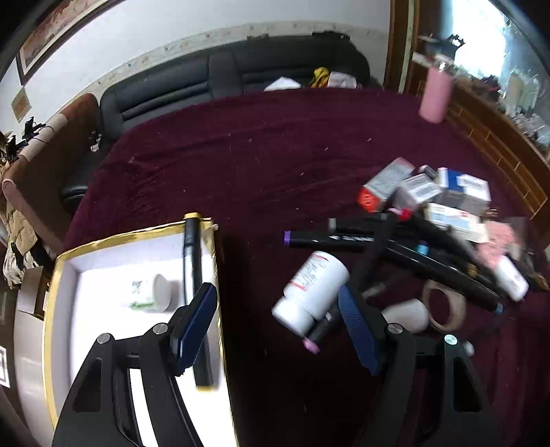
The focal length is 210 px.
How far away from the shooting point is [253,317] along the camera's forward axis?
162mm

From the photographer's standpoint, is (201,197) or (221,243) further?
(201,197)

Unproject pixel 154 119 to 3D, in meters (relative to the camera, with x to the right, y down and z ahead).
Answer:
(-0.309, -0.290, 0.416)

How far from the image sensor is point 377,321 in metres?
0.08

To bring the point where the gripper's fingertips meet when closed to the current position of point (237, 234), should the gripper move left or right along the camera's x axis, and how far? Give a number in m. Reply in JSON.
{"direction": "left", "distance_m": 0.038}

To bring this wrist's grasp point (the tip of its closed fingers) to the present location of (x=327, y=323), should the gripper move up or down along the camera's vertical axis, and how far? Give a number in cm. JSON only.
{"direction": "down", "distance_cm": 3.1}

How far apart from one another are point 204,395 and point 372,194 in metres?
0.24

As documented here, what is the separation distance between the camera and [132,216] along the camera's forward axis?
0.23 meters

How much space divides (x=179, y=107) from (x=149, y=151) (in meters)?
0.96

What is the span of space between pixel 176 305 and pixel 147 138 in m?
0.37

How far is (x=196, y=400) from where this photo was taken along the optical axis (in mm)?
118

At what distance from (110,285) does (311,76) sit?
1395mm

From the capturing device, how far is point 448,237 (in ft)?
0.52

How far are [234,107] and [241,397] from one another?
48.0 centimetres

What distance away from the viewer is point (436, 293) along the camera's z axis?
155mm

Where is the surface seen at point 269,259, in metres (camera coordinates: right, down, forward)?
(-0.005, 0.024, 0.191)

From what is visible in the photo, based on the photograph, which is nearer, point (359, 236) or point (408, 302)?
point (408, 302)

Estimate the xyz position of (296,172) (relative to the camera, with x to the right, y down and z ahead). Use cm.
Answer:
(2.6, -7.5, 25.5)

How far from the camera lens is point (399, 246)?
0.540 ft

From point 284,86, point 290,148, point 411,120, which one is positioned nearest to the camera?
point 290,148

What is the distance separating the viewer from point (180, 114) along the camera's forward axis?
1.318 feet

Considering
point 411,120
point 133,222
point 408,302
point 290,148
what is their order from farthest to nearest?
point 411,120 → point 290,148 → point 133,222 → point 408,302

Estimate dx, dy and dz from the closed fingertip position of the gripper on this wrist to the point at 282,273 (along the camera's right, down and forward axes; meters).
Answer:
(0.007, 0.001, 0.052)

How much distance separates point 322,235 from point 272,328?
0.300 feet

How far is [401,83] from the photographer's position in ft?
3.33

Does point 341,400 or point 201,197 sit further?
point 201,197

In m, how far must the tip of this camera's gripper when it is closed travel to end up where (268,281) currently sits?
0.05
